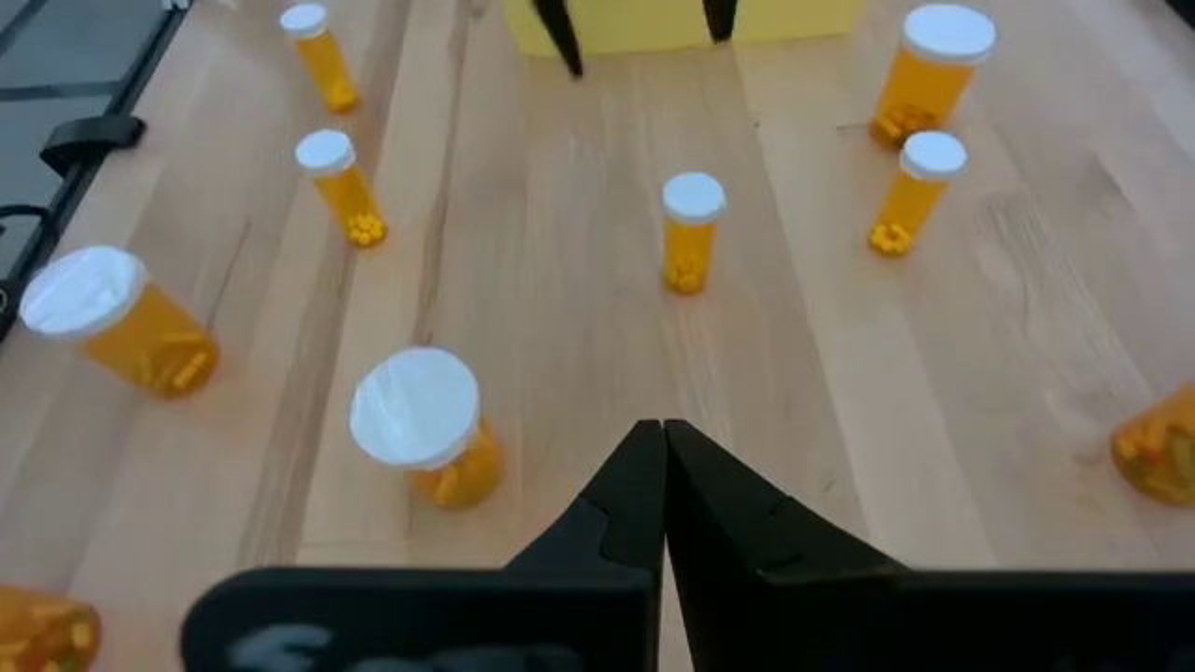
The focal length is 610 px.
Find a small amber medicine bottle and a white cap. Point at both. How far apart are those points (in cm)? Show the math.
Small amber medicine bottle: at (421, 430), depth ~ 20.4 cm
White cap: at (81, 297), depth ~ 24.3 cm
Gap in the image plane ~ 15.8 cm
Depth gap = 24.3 - 20.4 = 3.9 cm
Total distance = sqrt(gap in the image plane**2 + depth gap**2) = sqrt(15.8**2 + 3.9**2) = 16.3 cm
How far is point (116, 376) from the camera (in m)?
0.300
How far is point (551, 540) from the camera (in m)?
0.064
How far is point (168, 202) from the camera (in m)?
0.365
